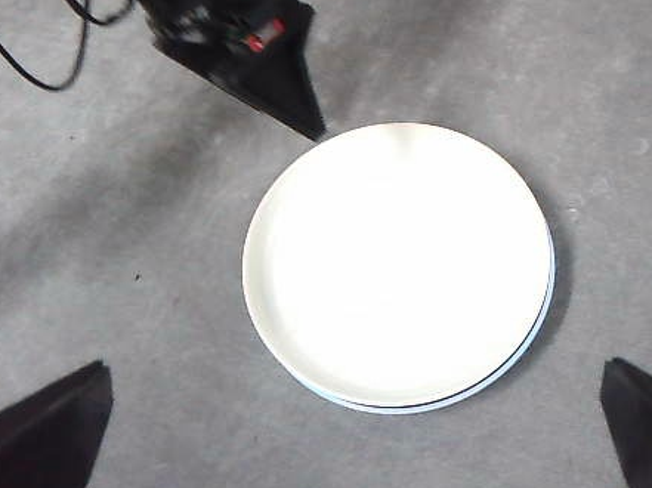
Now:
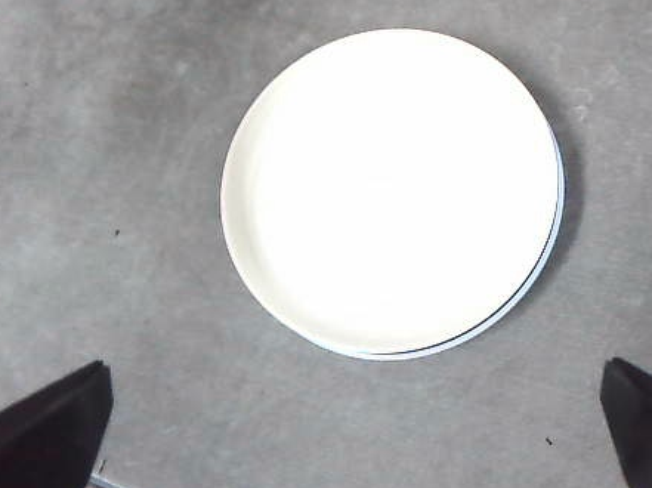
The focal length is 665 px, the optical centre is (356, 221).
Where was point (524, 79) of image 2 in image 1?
[525, 177]
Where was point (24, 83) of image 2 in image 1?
[71, 137]
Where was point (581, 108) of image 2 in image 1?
[574, 211]
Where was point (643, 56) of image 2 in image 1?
[630, 173]
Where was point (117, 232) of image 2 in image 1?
[137, 277]
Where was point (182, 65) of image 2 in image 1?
[219, 137]
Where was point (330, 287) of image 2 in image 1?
[332, 345]
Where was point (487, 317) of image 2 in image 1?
[476, 384]
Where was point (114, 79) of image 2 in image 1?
[156, 141]
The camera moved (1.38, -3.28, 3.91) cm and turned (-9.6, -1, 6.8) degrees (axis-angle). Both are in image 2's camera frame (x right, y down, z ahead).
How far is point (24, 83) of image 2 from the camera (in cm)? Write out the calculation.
Same point in image 1: (71, 137)
Lens distortion: small
Without the rotation = (71, 137) rotated by (9.6, 1, -6.8) degrees = (61, 57)
Parallax in x = 61 - 24 = 37 px
Pixels from centre = 61 - 356 = -295 px
Depth = (focal length × move right - pixels from centre × move ahead) / parallax = (665 × 1.38 - (-295) × 3.91) / 37 = (917.7 - (-1153.45)) / 37 = 2071.15 / 37 = 56.0 cm
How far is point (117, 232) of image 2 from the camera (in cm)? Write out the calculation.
Same point in image 1: (137, 277)
Lens distortion: small
Without the rotation = (137, 277) rotated by (9.6, 1, -6.8) degrees = (152, 190)
Parallax in y = 190 - 232 = -42 px
Pixels from centre = 190 - 221 = -31 px
Depth = (focal length × move down - pixels from centre × move ahead) / parallax = (665 × (-3.28) - (-31) × 3.91) / (-42) = (-2181.2 - (-121.21)) / (-42) = -2059.99 / (-42) = 49.0 cm
